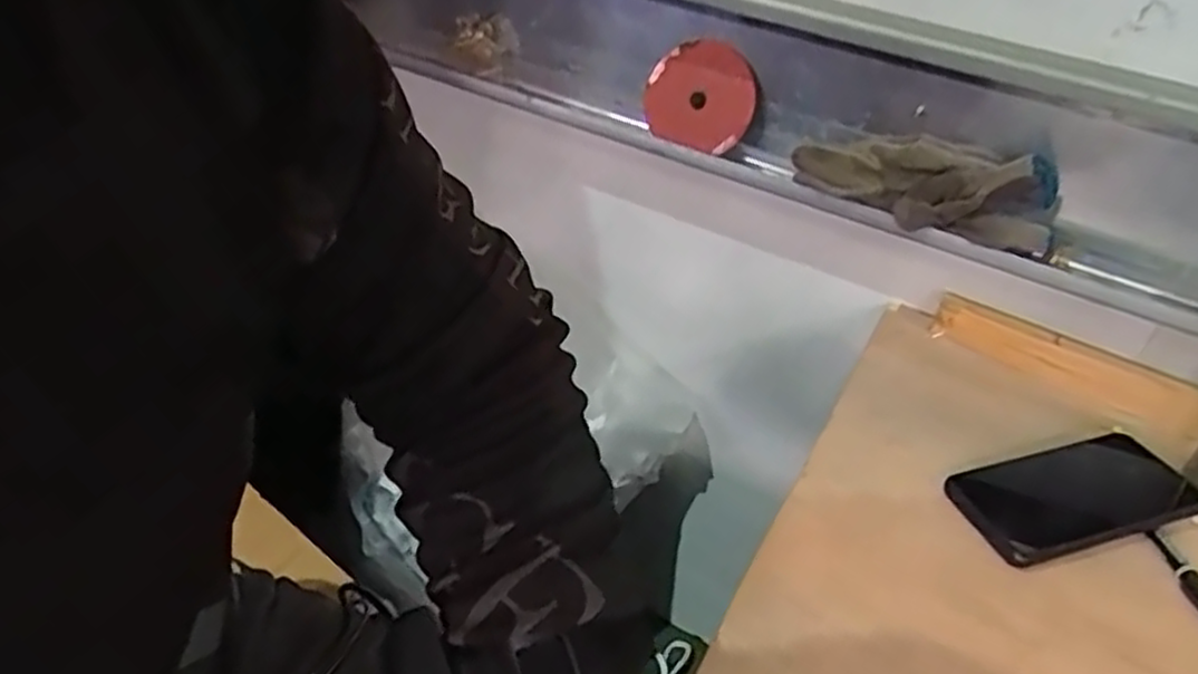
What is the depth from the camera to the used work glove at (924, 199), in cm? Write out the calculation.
Opposite edges: (791, 159), (1060, 208)
Real span across the line of sight ≈ 22.4 cm
Span in the image = √((1060 - 791)² + (208 - 159)²) = 273 px
Focal length ≈ 800 px
Depth = focal length · real span / span in the image = 800 · 22.4 / 273 = 65.6 cm
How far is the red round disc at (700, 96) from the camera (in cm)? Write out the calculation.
Opposite edges: (707, 38), (708, 154)
Real span across the line of sight ≈ 10.6 cm
Span in the image = √((708 - 707)² + (154 - 38)²) = 116 px
Depth = focal length · real span / span in the image = 800 · 10.6 / 116 = 73.1 cm
